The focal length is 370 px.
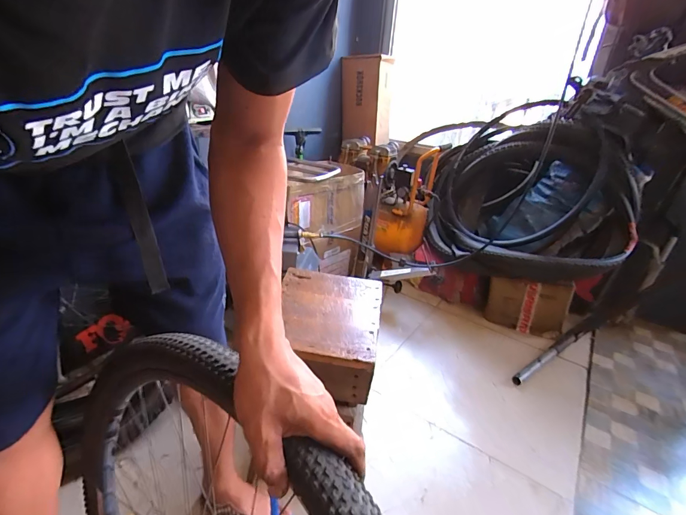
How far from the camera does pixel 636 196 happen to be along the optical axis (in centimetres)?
128.7

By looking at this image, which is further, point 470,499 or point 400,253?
point 400,253

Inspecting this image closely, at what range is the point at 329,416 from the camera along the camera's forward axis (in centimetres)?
31.3

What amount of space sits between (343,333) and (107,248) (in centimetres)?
46.2

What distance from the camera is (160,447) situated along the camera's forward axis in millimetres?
967

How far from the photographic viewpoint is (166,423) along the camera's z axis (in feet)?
3.306

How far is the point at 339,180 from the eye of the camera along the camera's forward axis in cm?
152.3

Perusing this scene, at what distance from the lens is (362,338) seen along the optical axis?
0.772 m

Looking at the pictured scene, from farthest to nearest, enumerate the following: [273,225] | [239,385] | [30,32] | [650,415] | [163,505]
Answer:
[650,415] → [163,505] → [273,225] → [239,385] → [30,32]

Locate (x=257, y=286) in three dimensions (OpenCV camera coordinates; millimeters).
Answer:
(-79, 27, 343)

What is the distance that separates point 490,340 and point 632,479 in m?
0.623

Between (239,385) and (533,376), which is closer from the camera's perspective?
(239,385)

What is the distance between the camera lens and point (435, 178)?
1.800 meters

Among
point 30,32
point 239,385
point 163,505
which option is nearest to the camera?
point 30,32

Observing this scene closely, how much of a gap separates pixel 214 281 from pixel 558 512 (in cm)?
95.6

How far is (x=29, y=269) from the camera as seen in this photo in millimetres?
443

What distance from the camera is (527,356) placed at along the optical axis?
1.386 m

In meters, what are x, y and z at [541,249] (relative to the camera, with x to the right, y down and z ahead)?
(0.791, -0.032, 1.479)

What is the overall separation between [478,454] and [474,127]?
2.274 meters

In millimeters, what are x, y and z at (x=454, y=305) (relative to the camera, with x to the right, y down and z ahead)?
(491, 212, 1632)

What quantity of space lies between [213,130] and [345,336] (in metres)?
0.496

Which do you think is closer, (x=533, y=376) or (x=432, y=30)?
(x=533, y=376)

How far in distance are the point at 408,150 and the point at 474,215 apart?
60.2cm
